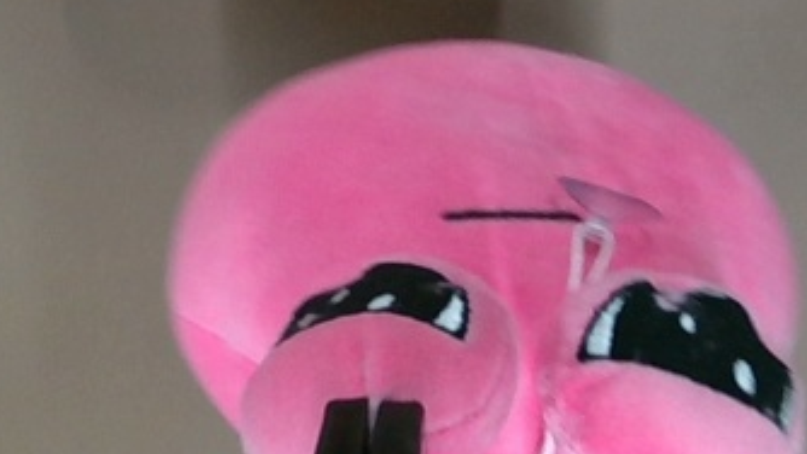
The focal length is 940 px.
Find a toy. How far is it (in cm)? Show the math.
Pixel: (496, 235)
Endpoints: (170, 268), (796, 315)
Size in pixels = √((796 - 170)² + (315 - 268)²) = 628 px
True size ≈ 14.6 cm
Distance = focal length × true size / size in pixels = 940 × 14.6 / 628 = 21.9 cm
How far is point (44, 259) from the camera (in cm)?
56.0
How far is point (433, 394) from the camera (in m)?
0.156
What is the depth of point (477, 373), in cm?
16.2
